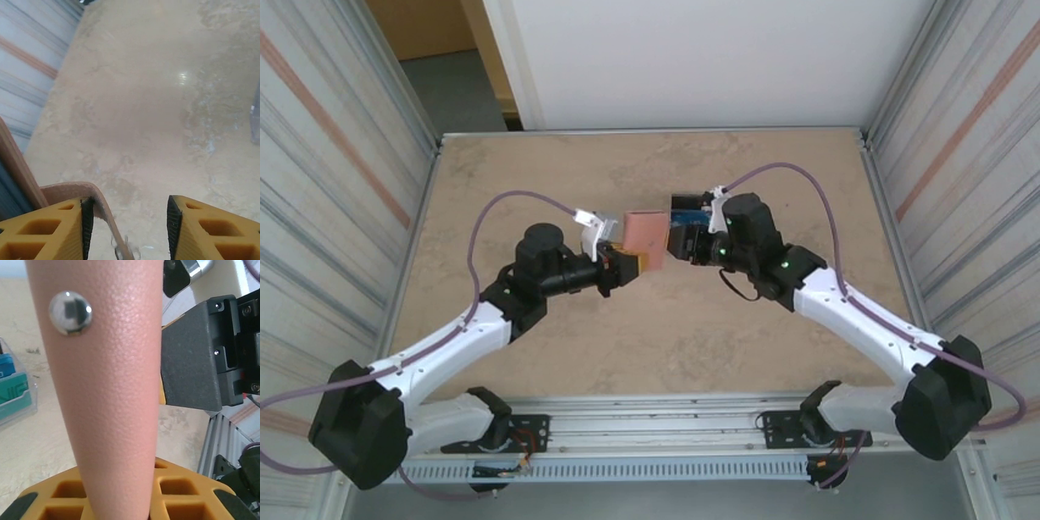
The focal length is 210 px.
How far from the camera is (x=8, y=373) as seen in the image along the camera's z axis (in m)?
0.315

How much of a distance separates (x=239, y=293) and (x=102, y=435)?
148 millimetres

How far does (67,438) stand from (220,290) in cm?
30.1

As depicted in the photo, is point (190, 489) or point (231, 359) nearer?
point (190, 489)

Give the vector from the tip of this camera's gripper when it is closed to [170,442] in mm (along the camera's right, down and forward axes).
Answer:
(95, 85, 391)

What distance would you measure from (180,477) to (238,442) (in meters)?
0.680

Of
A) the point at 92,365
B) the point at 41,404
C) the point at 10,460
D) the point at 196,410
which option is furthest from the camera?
the point at 196,410

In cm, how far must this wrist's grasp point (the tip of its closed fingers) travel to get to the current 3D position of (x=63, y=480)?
3.1

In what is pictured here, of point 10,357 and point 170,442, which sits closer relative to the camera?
point 10,357

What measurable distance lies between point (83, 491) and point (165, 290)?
0.169 metres

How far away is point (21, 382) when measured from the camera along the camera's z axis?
1.042 feet

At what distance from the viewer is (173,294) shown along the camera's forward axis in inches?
6.95

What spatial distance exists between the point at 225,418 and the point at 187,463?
327 mm

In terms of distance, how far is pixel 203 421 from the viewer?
0.628 m

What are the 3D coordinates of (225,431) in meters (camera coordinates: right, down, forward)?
(0.291, 0.127, 0.658)

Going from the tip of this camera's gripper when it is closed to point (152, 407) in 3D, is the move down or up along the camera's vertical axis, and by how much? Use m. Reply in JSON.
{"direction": "up", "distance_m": 0.030}

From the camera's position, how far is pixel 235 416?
71.0 cm

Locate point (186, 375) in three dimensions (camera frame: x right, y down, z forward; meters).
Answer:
(0.032, -0.008, 0.120)

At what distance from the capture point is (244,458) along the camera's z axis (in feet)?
1.336

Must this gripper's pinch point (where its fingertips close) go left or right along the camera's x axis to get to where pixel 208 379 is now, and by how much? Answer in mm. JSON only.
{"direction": "right", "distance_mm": 46}

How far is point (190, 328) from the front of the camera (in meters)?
0.114

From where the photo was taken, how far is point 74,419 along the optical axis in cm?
4.0

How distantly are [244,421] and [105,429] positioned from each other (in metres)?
0.773

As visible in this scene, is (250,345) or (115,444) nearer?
(115,444)

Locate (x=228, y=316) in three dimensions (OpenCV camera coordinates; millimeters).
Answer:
(57, -42, 123)

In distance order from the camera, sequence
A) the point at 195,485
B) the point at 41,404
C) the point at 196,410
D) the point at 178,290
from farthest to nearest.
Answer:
the point at 196,410
the point at 41,404
the point at 178,290
the point at 195,485

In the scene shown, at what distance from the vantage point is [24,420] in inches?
12.88
